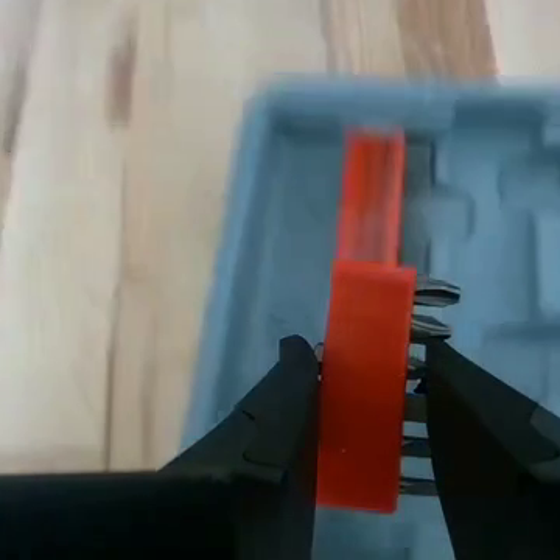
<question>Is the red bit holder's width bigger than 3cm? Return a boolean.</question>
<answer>False</answer>
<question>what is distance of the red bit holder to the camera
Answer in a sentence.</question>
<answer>The distance between the lens and the red bit holder is 9.7cm.</answer>
